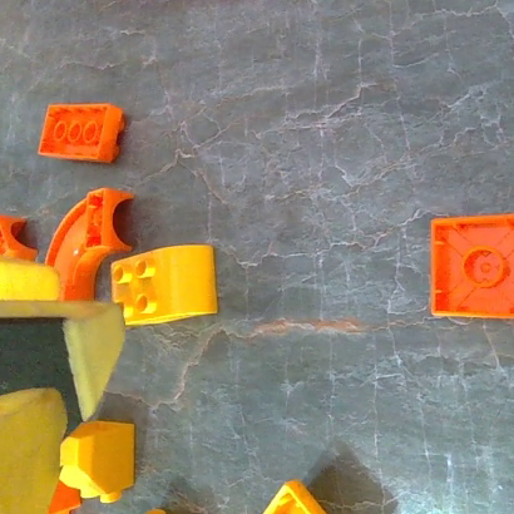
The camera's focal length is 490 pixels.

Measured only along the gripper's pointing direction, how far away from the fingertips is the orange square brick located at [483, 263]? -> about 6.7 cm
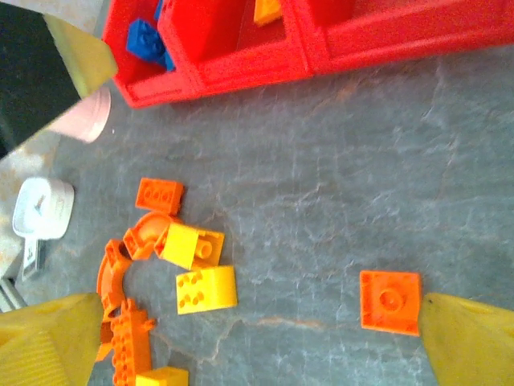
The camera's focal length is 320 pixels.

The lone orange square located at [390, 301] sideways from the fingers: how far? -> right by 7.4 cm
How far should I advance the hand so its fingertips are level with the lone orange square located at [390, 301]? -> about 6.3 cm
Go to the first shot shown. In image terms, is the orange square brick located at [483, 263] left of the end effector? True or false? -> false
